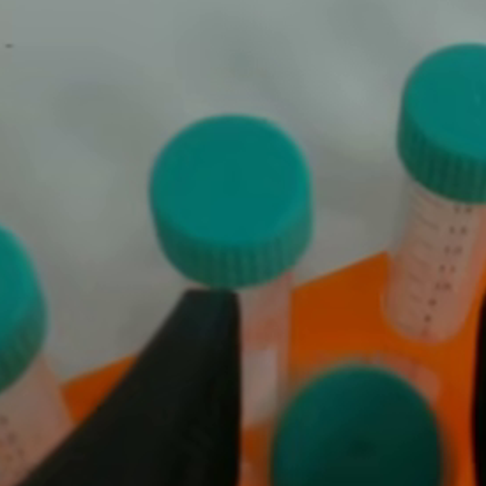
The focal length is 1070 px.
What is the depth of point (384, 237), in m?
0.258
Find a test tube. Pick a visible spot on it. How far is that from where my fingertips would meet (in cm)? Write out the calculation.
Where the fingertips would meet: pixel (362, 362), depth ≈ 12.4 cm
Test tube: pixel (357, 444), depth ≈ 10.6 cm
Forward = object depth - fingertip depth = 10.6 - 12.4 = -1.8 cm
Right of the fingertips ≈ -0.1 cm
Down from the fingertips ≈ 0.4 cm
Total distance = √(forward² + right² + down²) = √((-1.8)² + (-0.1)² + 0.4²) = 1.8 cm
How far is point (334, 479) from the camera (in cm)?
10.4
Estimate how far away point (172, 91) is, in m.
0.283
